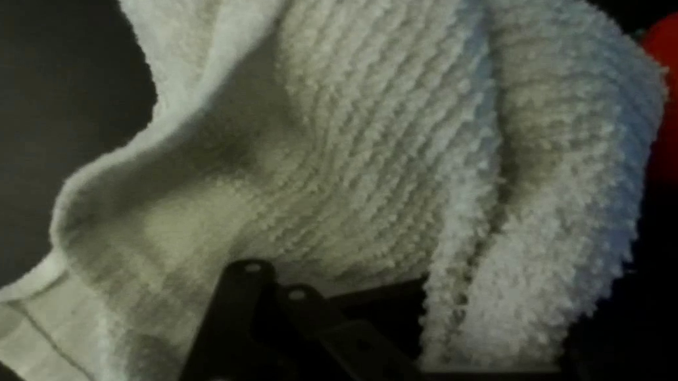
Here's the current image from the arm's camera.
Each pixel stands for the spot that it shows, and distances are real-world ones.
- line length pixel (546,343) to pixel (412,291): 31 mm
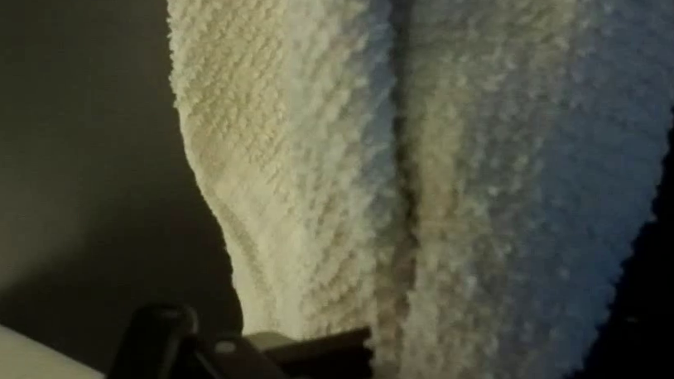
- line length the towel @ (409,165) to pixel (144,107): 143 mm
